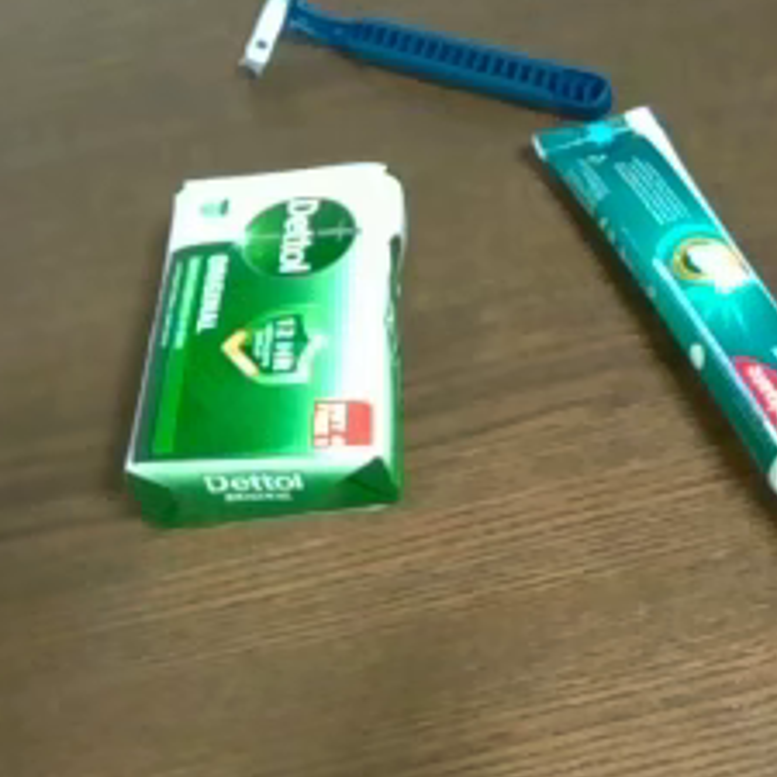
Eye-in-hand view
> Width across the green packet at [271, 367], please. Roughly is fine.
Just about 6 cm.
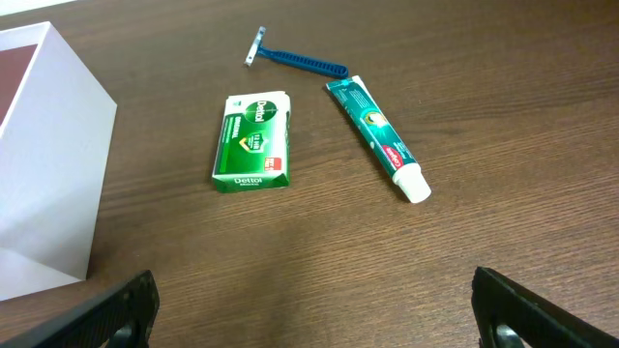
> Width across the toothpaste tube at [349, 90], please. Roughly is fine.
Just about 2 cm.
